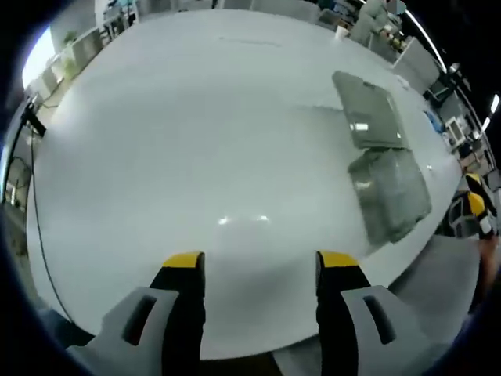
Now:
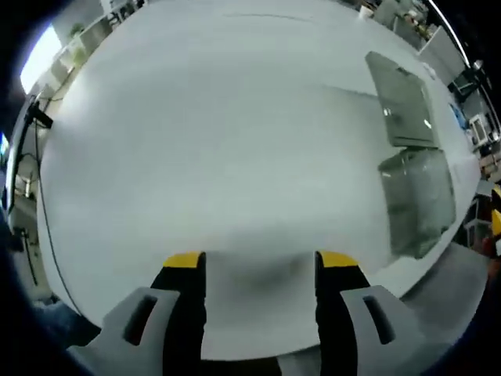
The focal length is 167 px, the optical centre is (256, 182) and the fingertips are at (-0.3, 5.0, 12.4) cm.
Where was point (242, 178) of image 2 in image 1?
[228, 184]
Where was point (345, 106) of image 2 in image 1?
[314, 118]
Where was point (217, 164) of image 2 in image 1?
[206, 173]
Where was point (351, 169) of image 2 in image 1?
[321, 171]
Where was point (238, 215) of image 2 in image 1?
[227, 219]
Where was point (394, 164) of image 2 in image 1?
[361, 164]
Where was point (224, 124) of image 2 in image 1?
[210, 139]
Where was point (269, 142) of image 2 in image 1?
[250, 152]
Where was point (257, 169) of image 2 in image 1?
[240, 176]
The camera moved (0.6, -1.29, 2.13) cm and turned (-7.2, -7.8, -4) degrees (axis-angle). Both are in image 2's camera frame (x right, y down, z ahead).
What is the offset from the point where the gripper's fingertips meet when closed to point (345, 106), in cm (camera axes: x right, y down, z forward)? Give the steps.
Match in image 1: (314, 118)
Lens distortion: too large to triangulate
Depth by eye ≈ 17.5 cm
Right of the camera ≈ 11.4 cm
Down from the camera ≈ -9.8 cm
From the fingertips = (right, down, depth) − fingertips = (11.4, -9.8, 17.5) − (-0.3, 5.0, 12.4) = (11.7, -14.8, 5.1) cm
Between the fingers? no
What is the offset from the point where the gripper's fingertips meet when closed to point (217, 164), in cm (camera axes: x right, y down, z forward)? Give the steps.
Match in image 1: (206, 173)
Lens distortion: too large to triangulate
Depth by eye ≈ 14.4 cm
Right of the camera = (x − centre x) × depth ÷ focal length = (217 − 256) × 14.4 ÷ 167 = -3.4 cm
Down from the camera = (y − centre y) × depth ÷ focal length = (164 − 182) × 14.4 ÷ 167 = -1.6 cm
From the fingertips = (right, down, depth) − fingertips = (-3.4, -1.6, 14.4) − (-0.3, 5.0, 12.4) = (-3.1, -6.6, 2.0) cm
Between the fingers? no
